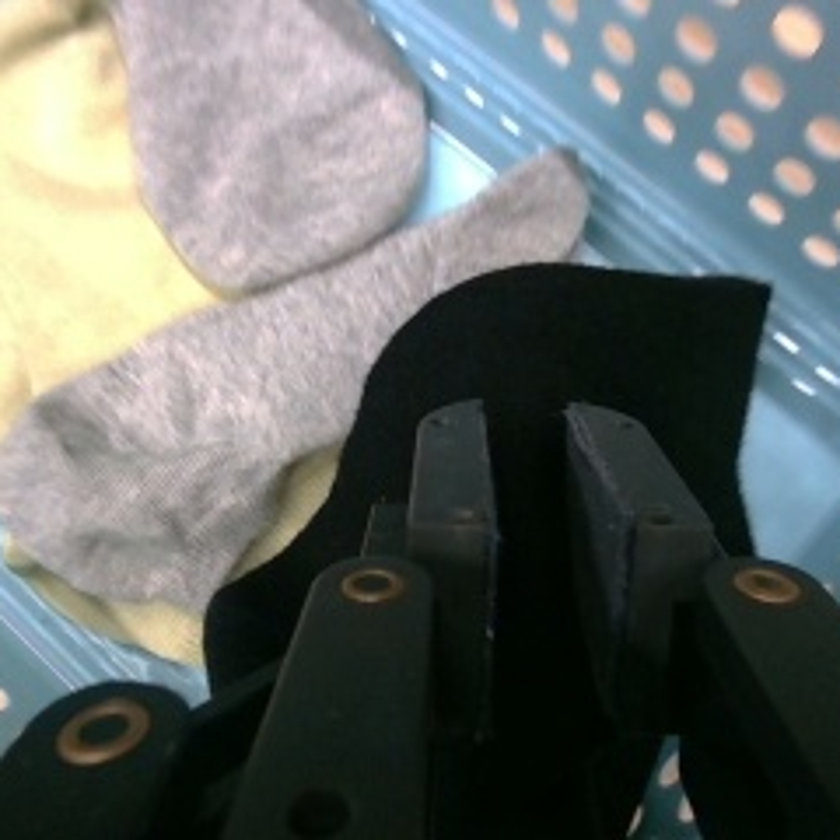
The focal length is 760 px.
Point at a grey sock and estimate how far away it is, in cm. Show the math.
Position in the image: (274, 92)
Edge pixels: (137, 152), (421, 110)
Size in the image = sqrt((421 - 137)**2 + (152 - 110)**2) = 287 px
Actual size ~ 7.0 cm
Depth = focal length * actual size / size in the image = 760 * 7.0 / 287 = 18.5 cm
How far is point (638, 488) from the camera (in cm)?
8.4
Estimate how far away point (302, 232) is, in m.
0.181
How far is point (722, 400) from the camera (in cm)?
13.7
